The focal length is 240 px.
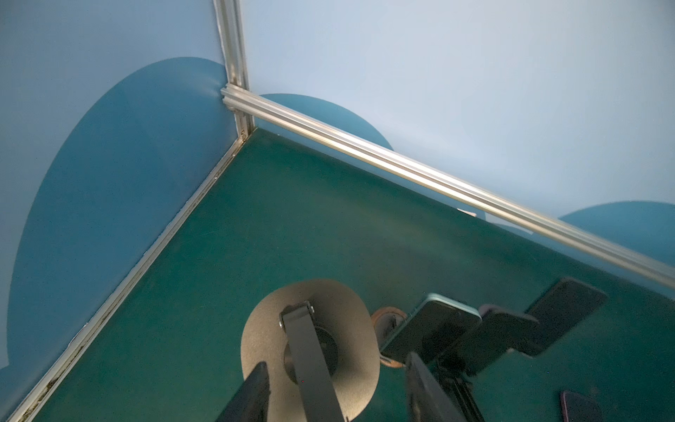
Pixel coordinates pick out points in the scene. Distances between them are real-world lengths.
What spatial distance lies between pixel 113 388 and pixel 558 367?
747mm

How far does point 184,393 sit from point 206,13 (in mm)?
563

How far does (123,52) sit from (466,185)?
0.61m

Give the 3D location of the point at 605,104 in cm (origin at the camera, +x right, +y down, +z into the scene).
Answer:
(41.2, -18.2, 35.7)

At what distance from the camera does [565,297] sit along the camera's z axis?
338 mm

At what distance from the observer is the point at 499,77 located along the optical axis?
0.37m

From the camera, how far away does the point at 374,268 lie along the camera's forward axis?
471mm

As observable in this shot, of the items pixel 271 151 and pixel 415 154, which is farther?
pixel 271 151

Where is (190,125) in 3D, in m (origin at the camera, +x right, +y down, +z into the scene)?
(-0.272, -0.191, 0.450)

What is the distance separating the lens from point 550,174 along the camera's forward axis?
1.514 ft

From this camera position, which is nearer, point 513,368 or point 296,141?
point 513,368

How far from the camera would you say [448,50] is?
369mm

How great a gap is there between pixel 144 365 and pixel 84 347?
0.09 m

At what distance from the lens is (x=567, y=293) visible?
335 millimetres

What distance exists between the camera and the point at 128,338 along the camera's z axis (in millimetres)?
344

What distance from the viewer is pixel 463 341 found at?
1.083ft

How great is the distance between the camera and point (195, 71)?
426mm

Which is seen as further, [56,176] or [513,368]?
[513,368]

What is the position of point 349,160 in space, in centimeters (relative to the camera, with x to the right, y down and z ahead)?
(4.1, -16.5, 58.6)

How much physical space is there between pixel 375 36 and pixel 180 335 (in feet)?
1.77

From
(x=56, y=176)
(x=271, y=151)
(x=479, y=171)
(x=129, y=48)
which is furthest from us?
(x=271, y=151)

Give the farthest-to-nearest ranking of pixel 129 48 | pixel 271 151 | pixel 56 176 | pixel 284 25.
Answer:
pixel 271 151, pixel 284 25, pixel 129 48, pixel 56 176

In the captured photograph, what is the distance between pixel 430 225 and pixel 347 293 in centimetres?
45.8
